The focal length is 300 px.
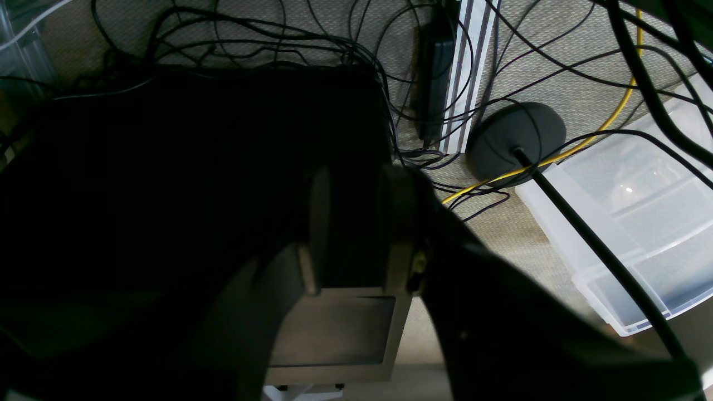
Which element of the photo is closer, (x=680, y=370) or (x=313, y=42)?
(x=680, y=370)

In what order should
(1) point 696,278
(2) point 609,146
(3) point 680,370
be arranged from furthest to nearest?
(2) point 609,146, (1) point 696,278, (3) point 680,370

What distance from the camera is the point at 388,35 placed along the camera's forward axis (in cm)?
54.2

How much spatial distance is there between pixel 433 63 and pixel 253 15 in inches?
12.63

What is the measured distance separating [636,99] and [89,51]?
1130 mm

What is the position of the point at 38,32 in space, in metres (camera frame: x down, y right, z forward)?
(-0.300, -0.566, 0.513)

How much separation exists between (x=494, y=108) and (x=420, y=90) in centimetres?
18.4

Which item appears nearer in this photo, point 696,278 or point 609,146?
point 696,278

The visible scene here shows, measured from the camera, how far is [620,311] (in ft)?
1.757

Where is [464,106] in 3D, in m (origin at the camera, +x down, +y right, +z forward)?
(-0.193, 0.204, 0.603)

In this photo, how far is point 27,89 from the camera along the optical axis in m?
0.526

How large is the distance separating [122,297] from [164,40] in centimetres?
51.4

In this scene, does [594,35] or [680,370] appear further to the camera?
[594,35]

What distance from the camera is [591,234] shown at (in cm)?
52.0

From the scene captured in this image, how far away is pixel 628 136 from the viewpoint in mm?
725

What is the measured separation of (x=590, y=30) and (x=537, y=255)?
63.7cm

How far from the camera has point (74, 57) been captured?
0.554 meters

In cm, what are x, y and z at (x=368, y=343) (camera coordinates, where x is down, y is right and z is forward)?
(14.4, 0.6, 31.0)

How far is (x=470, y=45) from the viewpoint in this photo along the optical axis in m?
0.515

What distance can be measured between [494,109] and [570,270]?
0.377m

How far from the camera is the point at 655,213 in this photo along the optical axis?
0.606 m

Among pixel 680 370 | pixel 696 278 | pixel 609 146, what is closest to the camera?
pixel 680 370

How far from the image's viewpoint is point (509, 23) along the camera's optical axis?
21.78 inches
